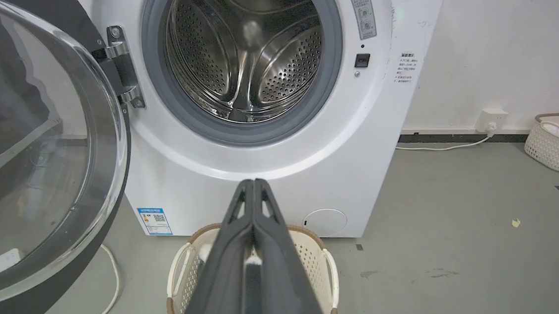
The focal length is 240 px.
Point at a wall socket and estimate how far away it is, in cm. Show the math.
Pixel: (492, 119)
Edges: (485, 133), (497, 109)
Apparent size = √((497 − 485)² + (133 − 109)²) = 27 px
True size ≈ 10.3 cm
Distance = focal length × true size / apparent size = 240 × 10.3 / 27 = 91.6 cm
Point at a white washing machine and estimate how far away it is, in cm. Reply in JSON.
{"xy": [278, 78], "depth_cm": 69.9}
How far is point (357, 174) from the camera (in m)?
0.522
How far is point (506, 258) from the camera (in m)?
0.614
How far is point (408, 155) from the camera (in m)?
0.999
